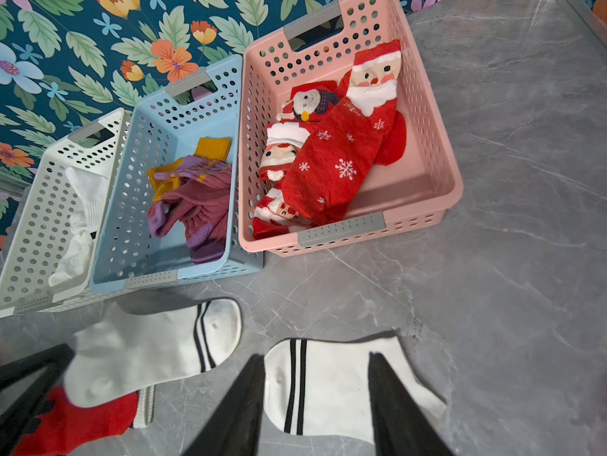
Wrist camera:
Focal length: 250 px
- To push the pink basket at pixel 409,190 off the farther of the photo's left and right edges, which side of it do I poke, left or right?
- right
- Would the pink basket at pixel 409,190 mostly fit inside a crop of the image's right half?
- yes
